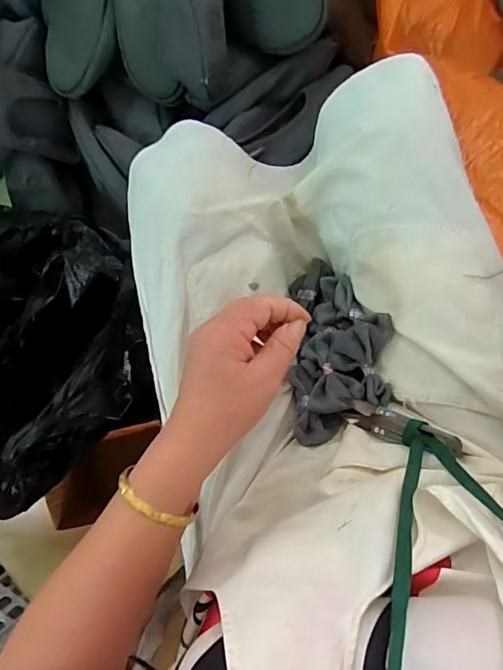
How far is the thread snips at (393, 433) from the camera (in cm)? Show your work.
Opposite edges: (358, 409), (458, 457)
Real size ≈ 9.0 cm
Size in the image = sqrt((458 - 358)^2 + (457 - 409)^2) = 111 px
Focal length ≈ 480 px
Depth = focal length * real size / size in the image = 480 * 9.0 / 111 = 38.9 cm
